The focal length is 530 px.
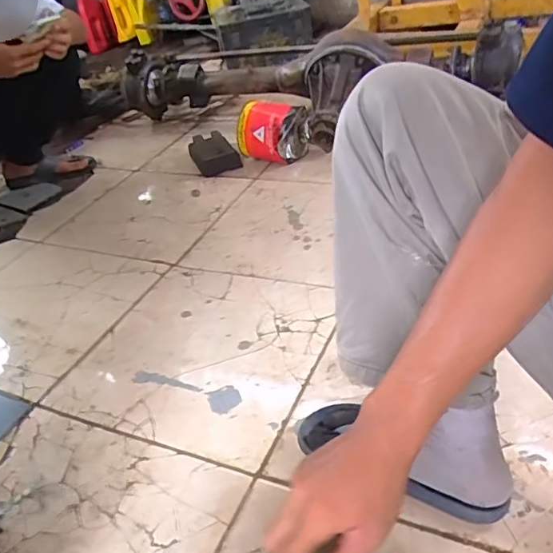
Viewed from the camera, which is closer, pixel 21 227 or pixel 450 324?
pixel 450 324

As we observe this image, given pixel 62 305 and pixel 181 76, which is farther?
pixel 181 76

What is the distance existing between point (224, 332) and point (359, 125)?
0.540 metres

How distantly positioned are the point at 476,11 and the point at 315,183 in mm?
939

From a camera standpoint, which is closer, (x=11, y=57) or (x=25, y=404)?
(x=25, y=404)

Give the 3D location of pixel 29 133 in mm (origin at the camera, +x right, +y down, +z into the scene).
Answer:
(-673, -391, 1447)

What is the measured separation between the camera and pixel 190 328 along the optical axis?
3.144 feet

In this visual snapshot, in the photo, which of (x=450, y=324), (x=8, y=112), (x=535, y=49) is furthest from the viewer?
(x=8, y=112)

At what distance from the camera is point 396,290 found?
517 mm

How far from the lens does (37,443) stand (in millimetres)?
784

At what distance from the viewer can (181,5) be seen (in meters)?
2.431

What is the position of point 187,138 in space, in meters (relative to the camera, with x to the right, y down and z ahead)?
(-0.293, -0.453, 1.748)

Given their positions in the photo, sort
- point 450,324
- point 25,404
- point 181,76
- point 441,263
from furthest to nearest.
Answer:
point 181,76 → point 25,404 → point 441,263 → point 450,324

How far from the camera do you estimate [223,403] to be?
2.615 feet

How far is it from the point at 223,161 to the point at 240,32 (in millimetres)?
946

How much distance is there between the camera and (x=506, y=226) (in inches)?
14.72

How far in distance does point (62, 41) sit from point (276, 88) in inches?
31.12

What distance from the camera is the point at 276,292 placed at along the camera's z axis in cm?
101.4

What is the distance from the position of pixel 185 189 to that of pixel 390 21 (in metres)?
1.218

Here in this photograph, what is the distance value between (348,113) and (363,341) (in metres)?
0.230

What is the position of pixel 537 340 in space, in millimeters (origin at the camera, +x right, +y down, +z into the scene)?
(214, 52, 437)

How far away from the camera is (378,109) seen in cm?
45.6

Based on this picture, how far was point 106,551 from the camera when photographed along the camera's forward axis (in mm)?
633
